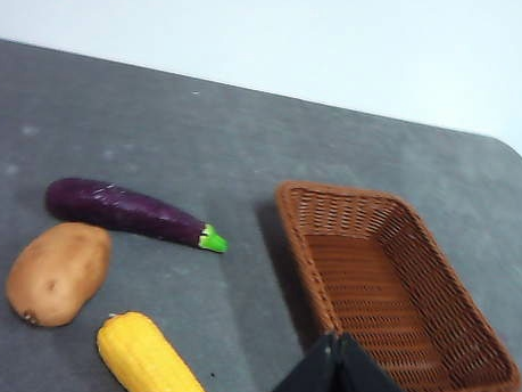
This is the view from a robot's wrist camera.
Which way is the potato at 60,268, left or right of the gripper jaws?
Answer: Left
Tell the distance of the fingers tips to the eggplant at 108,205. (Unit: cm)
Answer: 40.9 centimeters
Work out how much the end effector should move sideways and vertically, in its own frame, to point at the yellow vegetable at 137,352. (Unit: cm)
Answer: Left by 14.3 centimeters, down by 13.1 centimeters
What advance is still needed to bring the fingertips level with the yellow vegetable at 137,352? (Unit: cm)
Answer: 20.8 centimeters
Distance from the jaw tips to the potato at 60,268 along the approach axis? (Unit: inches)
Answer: 9.4 inches
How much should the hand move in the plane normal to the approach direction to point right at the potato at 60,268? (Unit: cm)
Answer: Left by 20.3 centimeters, down by 7.8 centimeters
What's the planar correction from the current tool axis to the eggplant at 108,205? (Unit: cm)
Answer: Left by 20.9 centimeters, down by 6.1 centimeters
